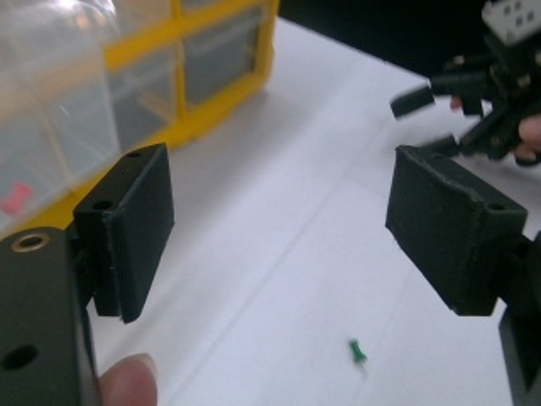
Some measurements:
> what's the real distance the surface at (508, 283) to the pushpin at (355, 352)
Roughly 7.6 inches.
